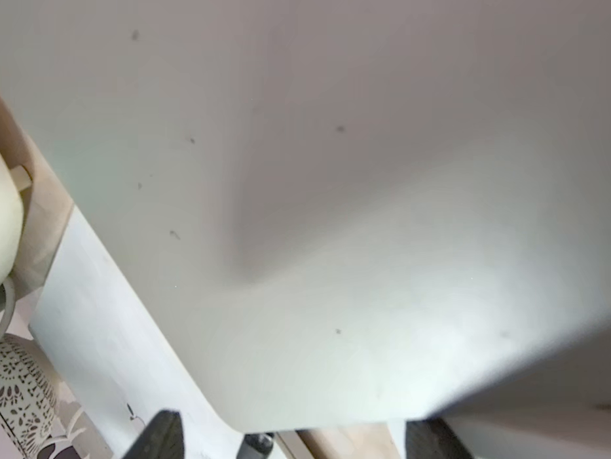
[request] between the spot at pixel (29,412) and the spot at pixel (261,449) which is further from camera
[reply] The spot at pixel (29,412).
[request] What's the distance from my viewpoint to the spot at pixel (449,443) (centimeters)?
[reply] 8.6 cm.
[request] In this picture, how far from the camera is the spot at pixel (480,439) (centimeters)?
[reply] 10.1 cm.
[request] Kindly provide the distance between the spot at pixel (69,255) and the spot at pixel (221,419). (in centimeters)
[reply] 10.2 cm.
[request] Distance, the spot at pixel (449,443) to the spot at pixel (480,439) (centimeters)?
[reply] 2.0 cm.
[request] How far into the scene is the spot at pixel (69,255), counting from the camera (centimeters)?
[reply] 20.9 cm.
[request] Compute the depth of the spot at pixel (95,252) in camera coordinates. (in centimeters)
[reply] 18.6 cm.
